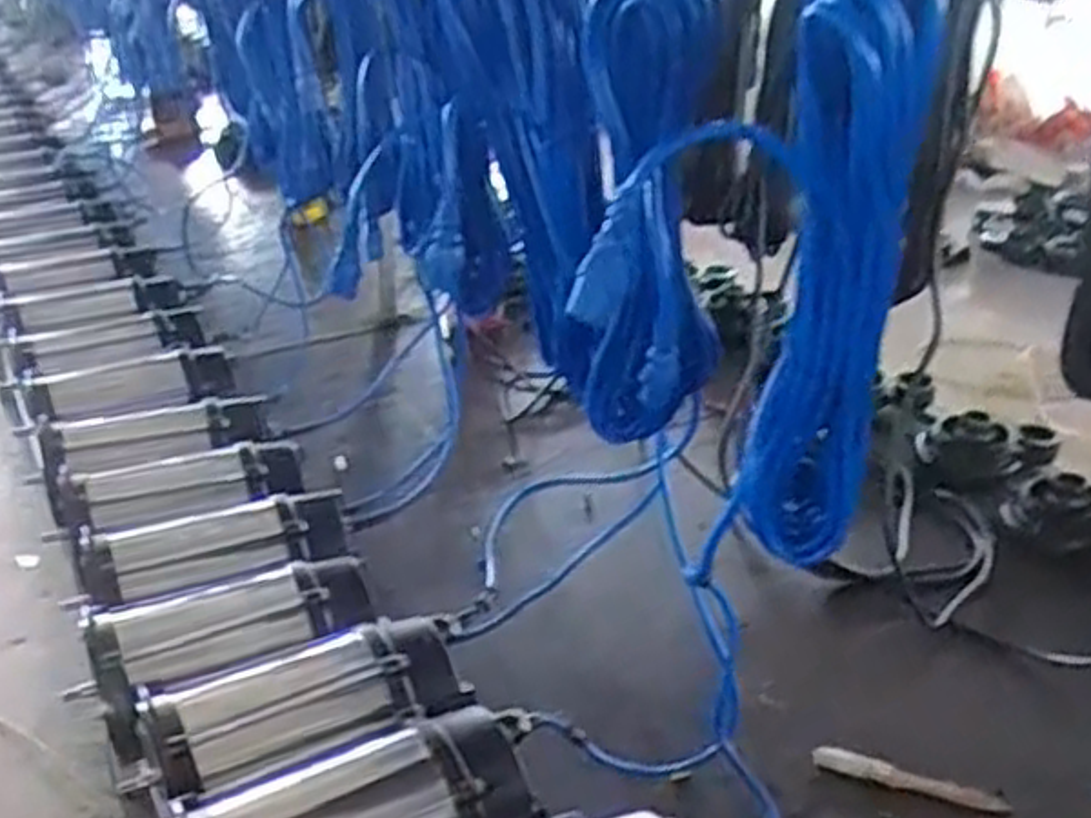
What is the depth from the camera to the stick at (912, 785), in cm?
99.3
